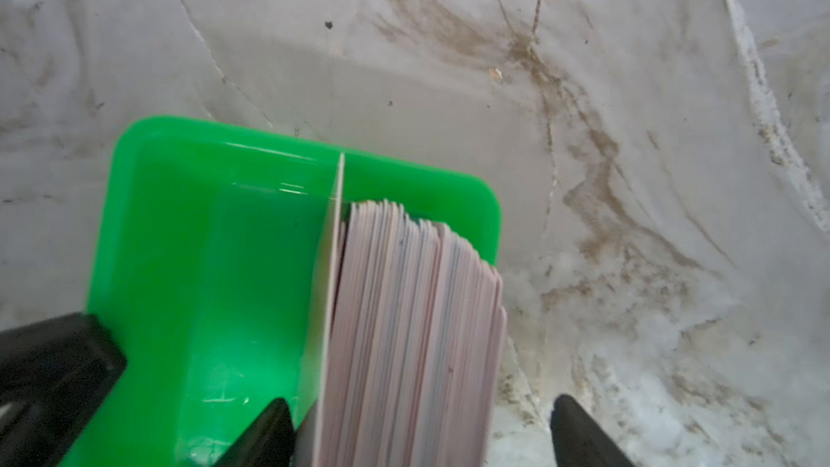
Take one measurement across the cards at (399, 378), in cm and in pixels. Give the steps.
Real size ≈ 3.9 cm
Opposite edges: (322, 366), (493, 393)
Apparent size = √((493 − 322)² + (393 − 366)²) = 173 px
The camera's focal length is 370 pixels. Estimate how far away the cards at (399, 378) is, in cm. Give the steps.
Distance from the camera = focal length × real size / apparent size = 370 × 3.9 / 173 = 8.3 cm
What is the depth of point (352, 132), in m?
0.136
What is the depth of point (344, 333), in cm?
7.5
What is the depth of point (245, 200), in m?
0.129
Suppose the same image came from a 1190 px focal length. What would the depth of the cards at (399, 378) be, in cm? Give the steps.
Distance from the camera = focal length × real size / apparent size = 1190 × 3.9 / 173 = 26.8 cm
